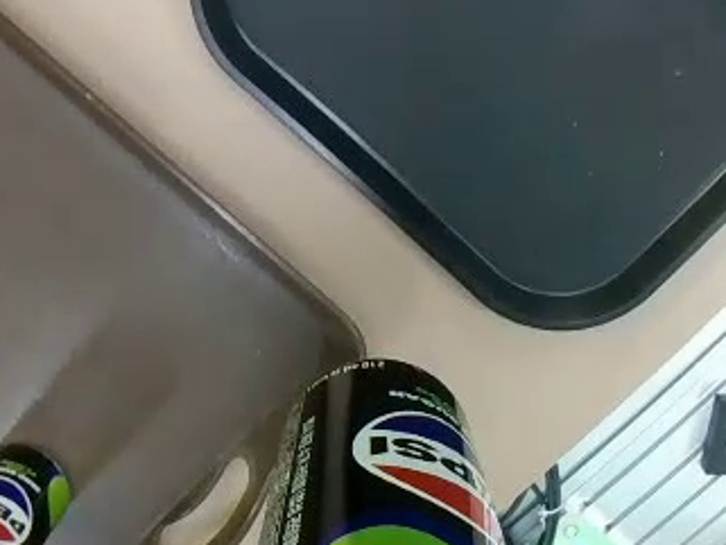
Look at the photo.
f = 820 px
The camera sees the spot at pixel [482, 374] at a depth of 402 mm.
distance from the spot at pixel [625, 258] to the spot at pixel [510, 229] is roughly 59 mm
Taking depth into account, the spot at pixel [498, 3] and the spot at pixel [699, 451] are 386 mm apart.
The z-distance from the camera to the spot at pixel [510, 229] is 379 mm.
